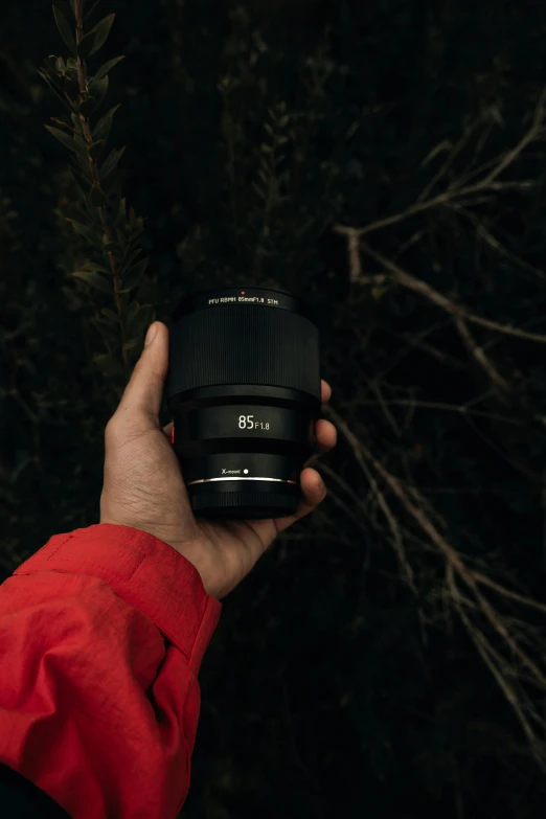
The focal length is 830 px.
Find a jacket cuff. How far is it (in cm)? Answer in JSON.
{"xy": [139, 579], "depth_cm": 38.9}
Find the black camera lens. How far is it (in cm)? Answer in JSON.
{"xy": [244, 399], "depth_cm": 44.6}
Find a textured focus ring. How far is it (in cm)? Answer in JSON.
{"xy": [239, 347], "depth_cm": 44.4}
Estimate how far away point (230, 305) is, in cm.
44.3
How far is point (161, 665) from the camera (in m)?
0.38
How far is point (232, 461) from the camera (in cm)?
44.3
